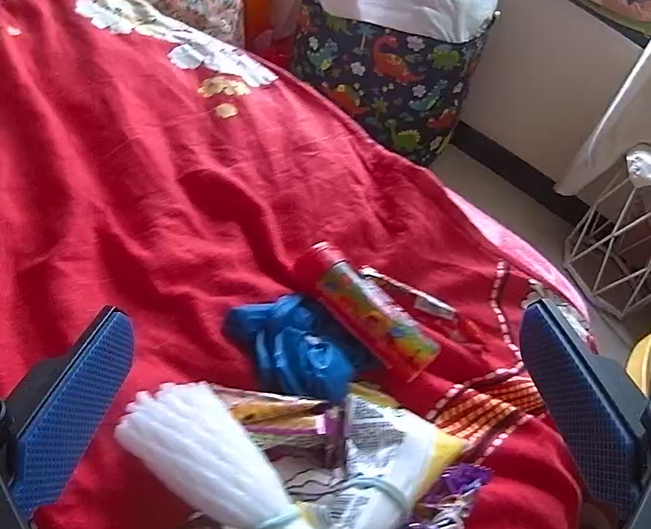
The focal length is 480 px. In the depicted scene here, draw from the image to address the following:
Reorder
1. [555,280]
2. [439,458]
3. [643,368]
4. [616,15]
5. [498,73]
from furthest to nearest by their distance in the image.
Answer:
[498,73] → [616,15] → [555,280] → [643,368] → [439,458]

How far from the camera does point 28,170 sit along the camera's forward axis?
0.252 meters

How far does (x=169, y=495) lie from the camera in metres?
0.175

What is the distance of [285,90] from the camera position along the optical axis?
1.394 ft

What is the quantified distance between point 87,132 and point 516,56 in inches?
53.25

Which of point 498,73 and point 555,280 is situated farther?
point 498,73

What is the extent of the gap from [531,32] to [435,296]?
4.139 ft

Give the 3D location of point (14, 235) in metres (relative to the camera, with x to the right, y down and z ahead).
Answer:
(-0.167, -0.009, 0.217)

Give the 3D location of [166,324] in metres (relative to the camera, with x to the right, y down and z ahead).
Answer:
(-0.081, 0.033, 0.234)

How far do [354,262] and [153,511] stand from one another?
20.6cm

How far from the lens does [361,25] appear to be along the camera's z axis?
3.354 ft

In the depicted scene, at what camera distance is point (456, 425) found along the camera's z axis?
10.15 inches

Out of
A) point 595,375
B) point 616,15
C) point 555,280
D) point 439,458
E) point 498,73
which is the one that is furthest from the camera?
point 498,73

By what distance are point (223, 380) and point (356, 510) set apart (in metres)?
0.091

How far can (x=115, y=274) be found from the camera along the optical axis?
0.237 m

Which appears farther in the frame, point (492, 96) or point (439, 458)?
point (492, 96)

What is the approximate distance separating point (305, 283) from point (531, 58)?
134.4cm

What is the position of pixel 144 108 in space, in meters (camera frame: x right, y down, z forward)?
(-0.143, -0.118, 0.338)

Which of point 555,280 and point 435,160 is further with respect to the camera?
point 435,160

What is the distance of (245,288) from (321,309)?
0.143 feet

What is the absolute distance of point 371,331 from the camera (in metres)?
0.251

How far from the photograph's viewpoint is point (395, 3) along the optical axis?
0.955 metres

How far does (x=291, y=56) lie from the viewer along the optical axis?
1.266 m
